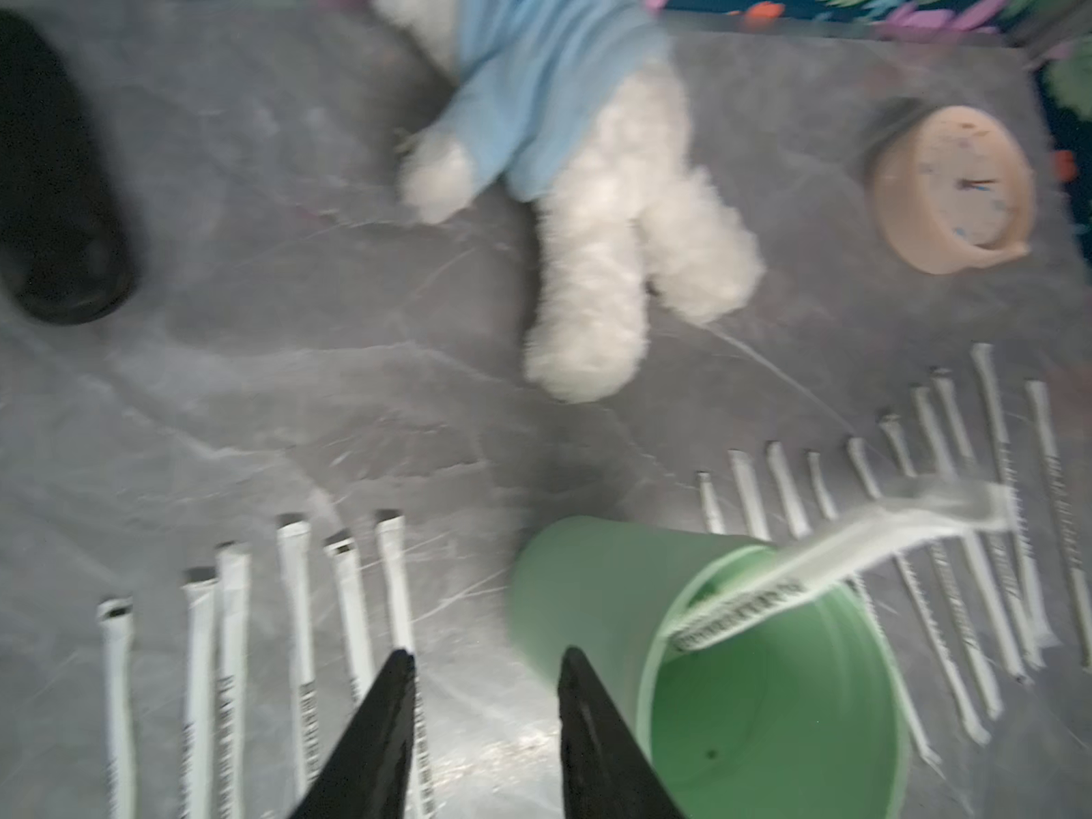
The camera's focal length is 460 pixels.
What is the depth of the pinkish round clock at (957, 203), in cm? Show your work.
True span: about 12.7 cm
Edges: (918, 119), (986, 267)
Span in pixels = sqrt((986 - 918)^2 + (267 - 119)^2) = 163 px
Depth = focal length * true span / span in pixels = 460 * 12.7 / 163 = 35.8 cm
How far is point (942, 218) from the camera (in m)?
0.373
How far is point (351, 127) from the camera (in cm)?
30.7
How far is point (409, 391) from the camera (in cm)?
29.2
